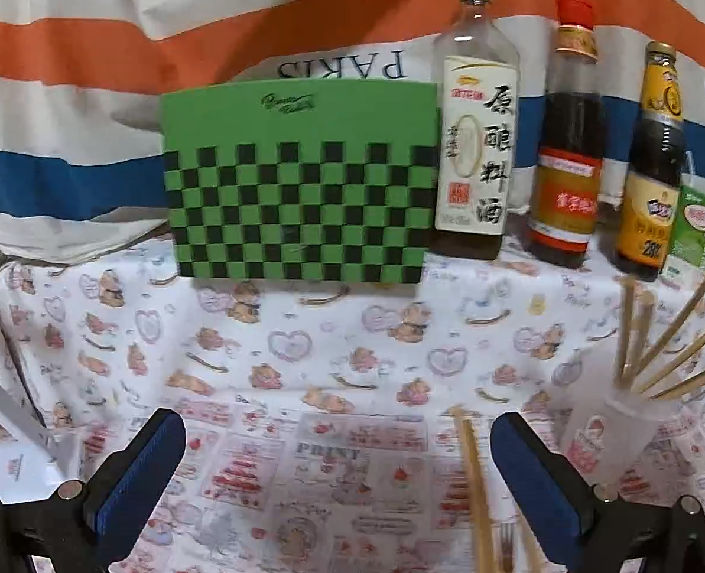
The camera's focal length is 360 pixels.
> Guess how far the red-capped bottle at pixel (567,149) is from the lens. Give it in centimetres. Answer in a sentence.
The camera is 25.1 centimeters from the red-capped bottle at pixel (567,149).
> Guess how far pixel (571,386) is from the lens. Give it in centimetres. Answer in a sentence.
The camera is 30.8 centimeters from pixel (571,386).
> Guess how far the cooking wine bottle at pixel (476,149) is from the lens. Give it in centimetres. Answer in a sentence.
The camera is 25.0 centimeters from the cooking wine bottle at pixel (476,149).
